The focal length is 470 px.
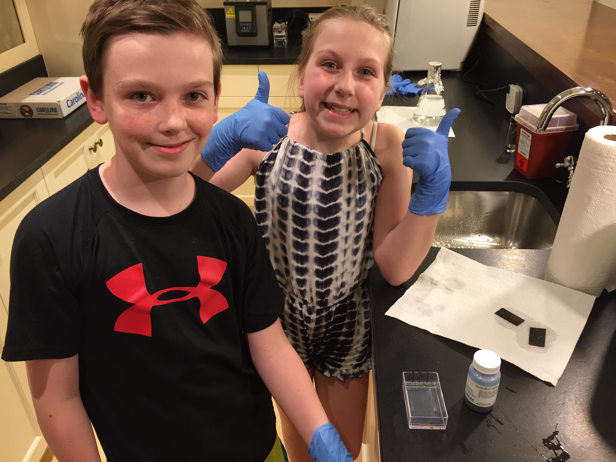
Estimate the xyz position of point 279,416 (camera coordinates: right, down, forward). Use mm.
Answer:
(-125, 799, 2010)

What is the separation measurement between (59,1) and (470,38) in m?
2.15

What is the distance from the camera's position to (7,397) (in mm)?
1549

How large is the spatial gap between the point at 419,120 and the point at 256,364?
4.53 ft

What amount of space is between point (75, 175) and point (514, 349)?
194 cm

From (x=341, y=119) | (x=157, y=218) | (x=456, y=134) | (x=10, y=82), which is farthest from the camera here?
(x=10, y=82)

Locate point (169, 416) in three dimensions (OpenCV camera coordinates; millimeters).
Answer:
(-239, 321, 808)

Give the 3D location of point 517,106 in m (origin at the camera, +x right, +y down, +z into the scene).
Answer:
(0.85, -0.50, 1.89)

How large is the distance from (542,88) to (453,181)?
0.63 meters

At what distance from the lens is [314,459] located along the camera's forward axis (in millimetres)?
855

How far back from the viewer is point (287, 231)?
44.9 inches

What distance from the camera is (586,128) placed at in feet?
4.45

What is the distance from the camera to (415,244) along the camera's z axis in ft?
3.45

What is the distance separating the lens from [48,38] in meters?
2.51

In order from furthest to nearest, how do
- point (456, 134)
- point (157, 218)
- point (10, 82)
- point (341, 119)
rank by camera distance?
point (10, 82)
point (456, 134)
point (341, 119)
point (157, 218)

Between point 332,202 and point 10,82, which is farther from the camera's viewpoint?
point 10,82

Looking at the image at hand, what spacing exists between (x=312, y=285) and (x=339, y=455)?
0.41m

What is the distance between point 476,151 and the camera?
65.4 inches

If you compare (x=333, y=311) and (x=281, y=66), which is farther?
(x=281, y=66)

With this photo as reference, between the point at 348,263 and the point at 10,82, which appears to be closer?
the point at 348,263

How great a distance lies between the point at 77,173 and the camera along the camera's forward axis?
2109 mm

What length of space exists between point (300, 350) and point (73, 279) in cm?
68

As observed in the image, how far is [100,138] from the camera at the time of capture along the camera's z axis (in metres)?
2.31
